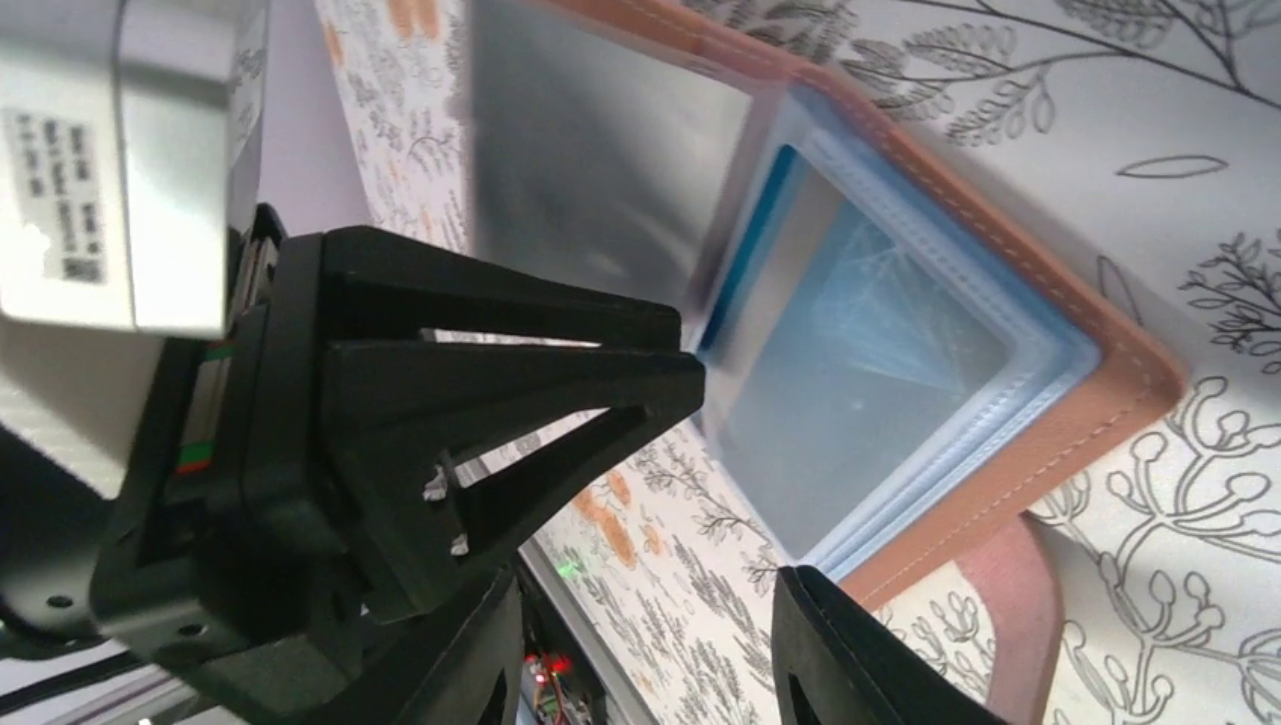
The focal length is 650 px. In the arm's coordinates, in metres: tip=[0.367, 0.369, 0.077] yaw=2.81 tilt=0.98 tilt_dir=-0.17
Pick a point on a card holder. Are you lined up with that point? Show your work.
Card holder: at (669, 180)
Going straight down, the gripper lands at: (903, 458)
Offset right in the image ≈ -0.072 m
Offset up in the image ≈ 0.034 m
Image right, in the arm's axes = (cos(yaw), sin(yaw)) = (cos(2.81), sin(2.81)) = (-0.946, 0.326)
Image up, in the arm's axes = (-sin(yaw), cos(yaw)) = (-0.326, -0.946)
Move = offset right · image right + offset up · image up = -0.072 · (-0.946, 0.326) + 0.034 · (-0.326, -0.946) = (0.057, -0.056) m
New position = tip + move = (0.367, 0.369) + (0.057, -0.056) = (0.424, 0.313) m
Distance to move = √(0.057² + (-0.056)²) = 0.080 m
Lined up (within 0.02 m)? 0.080 ≥ 0.02, so no
